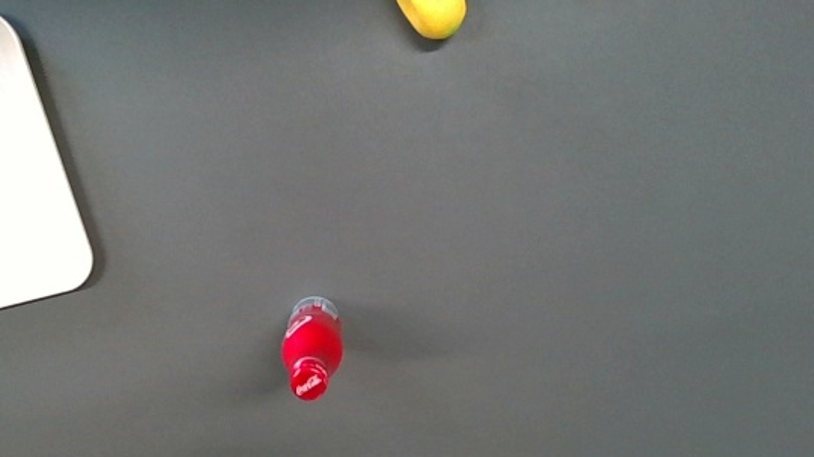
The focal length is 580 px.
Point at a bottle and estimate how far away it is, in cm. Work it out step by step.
Pixel: (313, 331)
Edge pixels: (282, 348), (342, 348)
Size in the image = 342 - 282 = 60 px
True size ≈ 5.0 cm
Distance from the camera = focal length · true size / size in the image = 580 · 5.0 / 60 = 48.3 cm
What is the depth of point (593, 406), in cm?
60.8
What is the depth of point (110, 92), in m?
0.533
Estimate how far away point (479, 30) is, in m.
0.527
